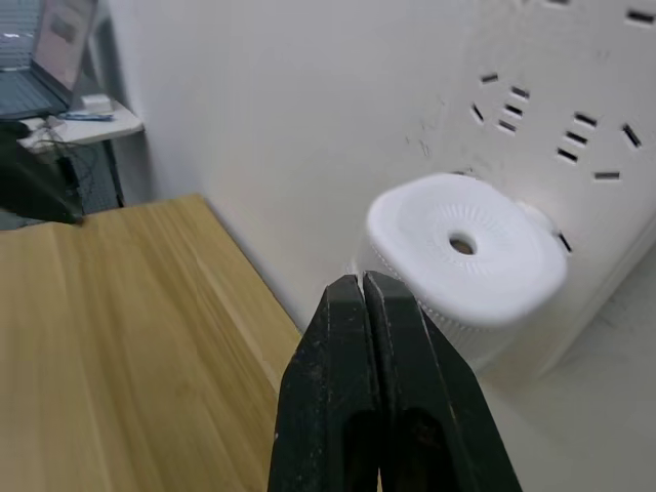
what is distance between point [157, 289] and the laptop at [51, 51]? The 3D distance between point [157, 289] and the laptop at [51, 51] comes to 86.8 cm.
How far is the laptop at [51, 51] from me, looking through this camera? The distance between the lens and the laptop at [51, 51] is 94.3 cm.
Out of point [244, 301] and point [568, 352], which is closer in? From the camera's viewpoint, the closer of point [244, 301] and point [568, 352] is point [568, 352].
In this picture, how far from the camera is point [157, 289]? The image puts point [157, 289] at a depth of 43.2 cm.
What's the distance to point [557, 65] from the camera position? In this image, the depth of point [557, 65] is roughly 11.8 cm.
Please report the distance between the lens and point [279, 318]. The depth at point [279, 318] is 41.4 cm.
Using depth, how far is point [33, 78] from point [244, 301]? The 3D distance between point [33, 78] and point [244, 301] comes to 98.5 cm.
